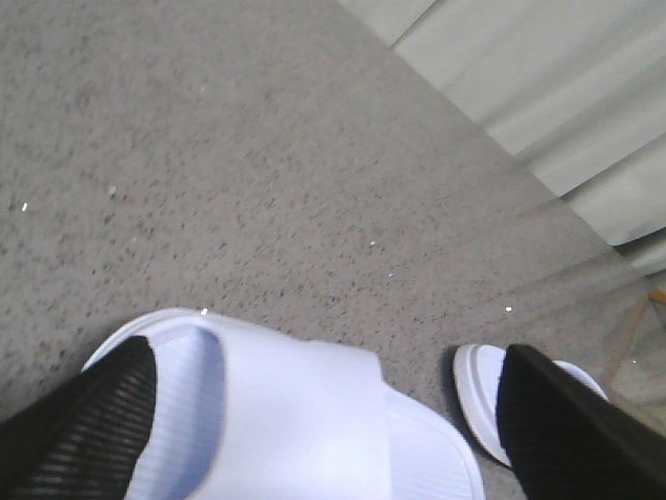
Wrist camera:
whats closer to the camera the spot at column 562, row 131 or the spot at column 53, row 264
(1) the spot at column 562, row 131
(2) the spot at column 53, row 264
(2)
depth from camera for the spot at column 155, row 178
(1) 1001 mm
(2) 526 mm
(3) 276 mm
(3)
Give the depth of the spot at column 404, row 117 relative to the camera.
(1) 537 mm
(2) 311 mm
(1)
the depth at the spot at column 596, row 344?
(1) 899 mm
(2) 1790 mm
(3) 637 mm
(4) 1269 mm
(3)
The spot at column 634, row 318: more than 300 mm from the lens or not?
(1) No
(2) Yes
(2)
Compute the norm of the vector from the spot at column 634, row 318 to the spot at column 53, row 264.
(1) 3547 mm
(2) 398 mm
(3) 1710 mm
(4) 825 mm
(4)
